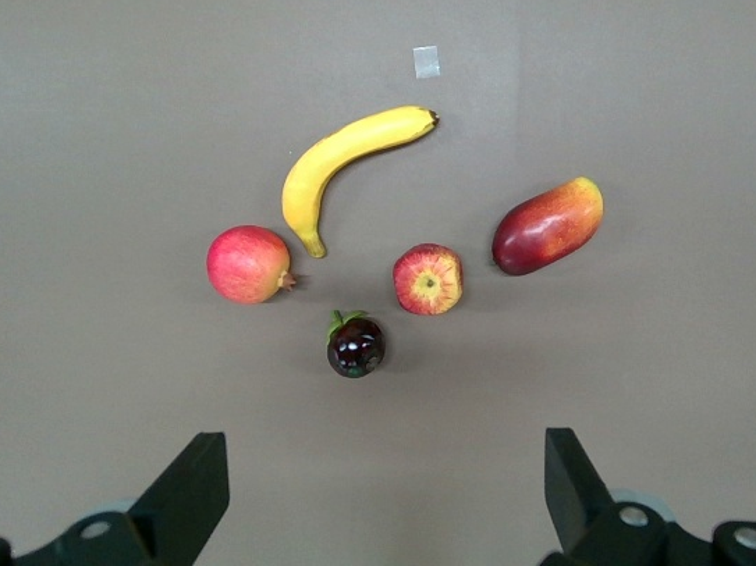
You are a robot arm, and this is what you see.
How far must the end effector move forward until its tips are level with the small red-and-yellow apple seen at (426, 273)?
13.5 in forward.
Project the fingertip-to-oblong red-yellow mango-like fruit seen at (556, 221) vector onto the approach axis: how long is it?
Looks like 13.5 in.
gap between jaw tips and the banana seen at (389, 128)?
About 15.5 in.
